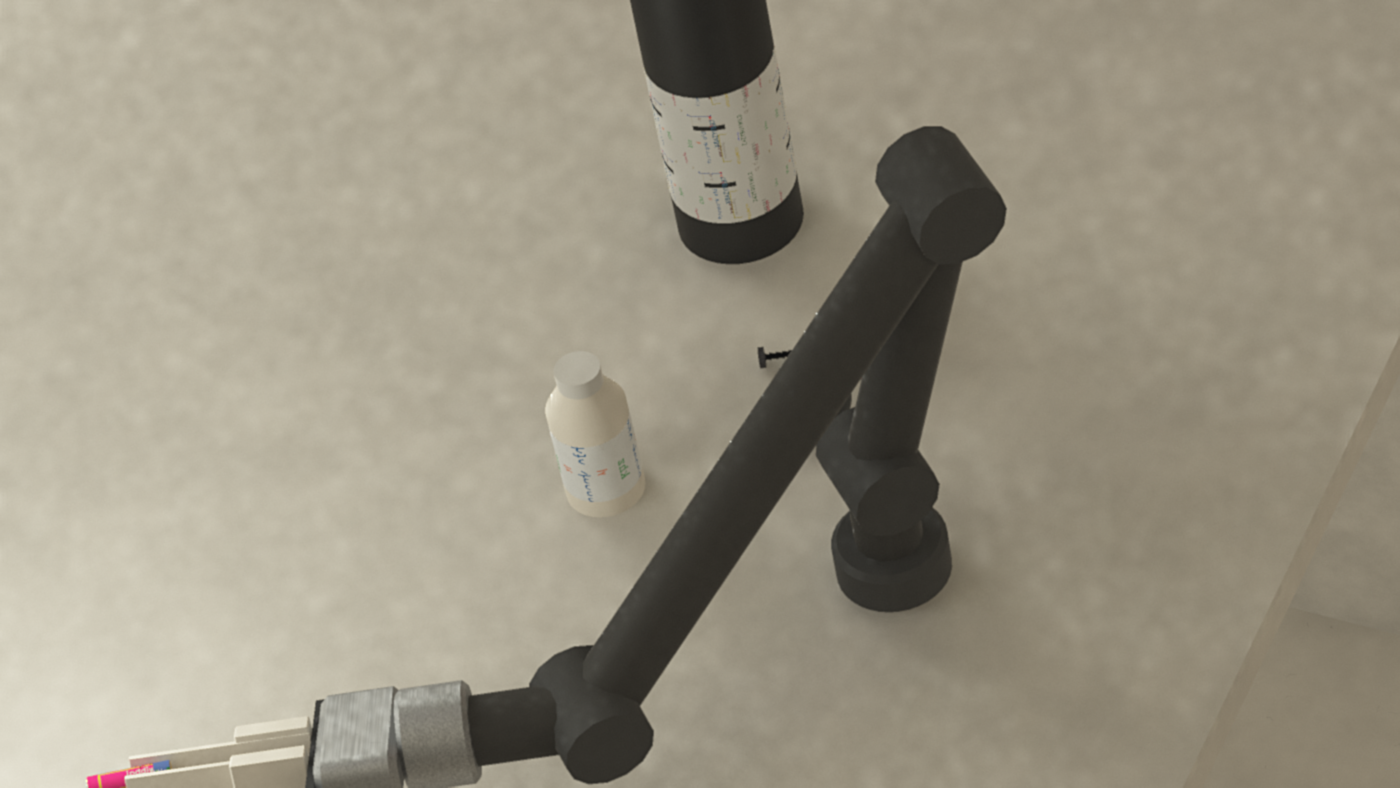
How far does the camera sit from the bottle at x=593, y=438? In cm, please. Round it. Don't use digits.
Two hundred sixty-six centimetres.
Depth of pixel x=1045, y=629 from the viewer? In cm, please. Round it. Don't use digits.
Two hundred sixty centimetres.
Guess how far pixel x=895, y=236 is from the lens. In cm, please. Round it. Don't use digits.
Two hundred forty-three centimetres.
At what distance from the camera does pixel x=360, y=549 appear? In cm, please. Round it. Don't use digits.
Two hundred seventy-three centimetres.
For this image, determine the depth of pixel x=306, y=760. In cm, please. Round it. Don't use digits.
Two hundred forty-six centimetres.
